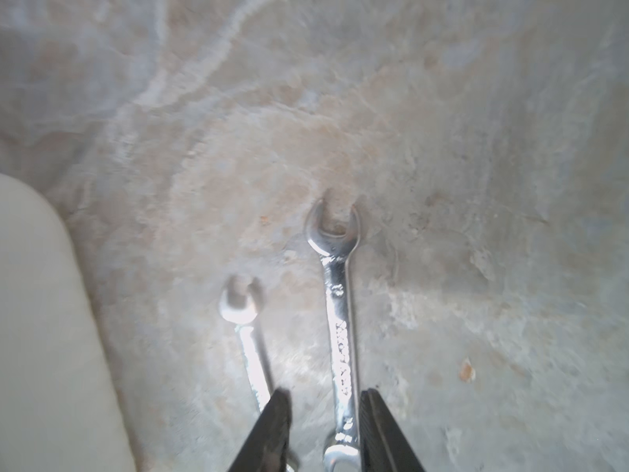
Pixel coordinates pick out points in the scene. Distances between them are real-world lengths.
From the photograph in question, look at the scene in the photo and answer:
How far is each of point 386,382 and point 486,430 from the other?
56 millimetres

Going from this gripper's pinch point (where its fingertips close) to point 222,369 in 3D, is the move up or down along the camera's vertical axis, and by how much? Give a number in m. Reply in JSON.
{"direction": "down", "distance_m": 0.022}

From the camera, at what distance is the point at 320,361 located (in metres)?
0.15

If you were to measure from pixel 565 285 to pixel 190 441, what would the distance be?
231 millimetres

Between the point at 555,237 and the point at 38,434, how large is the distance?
0.25m

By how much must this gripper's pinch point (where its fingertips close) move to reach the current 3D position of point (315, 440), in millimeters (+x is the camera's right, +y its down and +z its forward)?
(-4, 62, 63)

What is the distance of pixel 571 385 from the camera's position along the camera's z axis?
118 mm

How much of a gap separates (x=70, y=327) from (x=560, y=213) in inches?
10.02

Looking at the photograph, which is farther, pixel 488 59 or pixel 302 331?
pixel 302 331

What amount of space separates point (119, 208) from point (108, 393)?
114 millimetres

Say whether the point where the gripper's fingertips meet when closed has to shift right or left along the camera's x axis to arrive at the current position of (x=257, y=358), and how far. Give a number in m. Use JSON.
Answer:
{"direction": "left", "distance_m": 0.038}

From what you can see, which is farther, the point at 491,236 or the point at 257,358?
the point at 257,358

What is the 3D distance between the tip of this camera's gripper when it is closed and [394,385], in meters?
0.06

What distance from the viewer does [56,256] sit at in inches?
6.10

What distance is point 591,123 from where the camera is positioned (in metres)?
0.10

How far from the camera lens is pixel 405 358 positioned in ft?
0.44

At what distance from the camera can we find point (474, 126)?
11.0cm

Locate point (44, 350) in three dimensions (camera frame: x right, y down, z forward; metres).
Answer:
(-0.136, 0.054, 0.138)

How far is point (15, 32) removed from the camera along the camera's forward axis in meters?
0.15

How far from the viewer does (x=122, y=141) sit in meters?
0.15

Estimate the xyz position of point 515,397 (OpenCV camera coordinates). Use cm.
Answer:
(10.1, 7.6, 12.5)

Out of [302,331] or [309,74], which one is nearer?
[309,74]

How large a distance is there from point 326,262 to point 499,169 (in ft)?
0.28

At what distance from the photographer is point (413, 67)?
112mm

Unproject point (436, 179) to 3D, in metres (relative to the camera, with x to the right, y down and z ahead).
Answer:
(0.055, -0.024, 0.117)
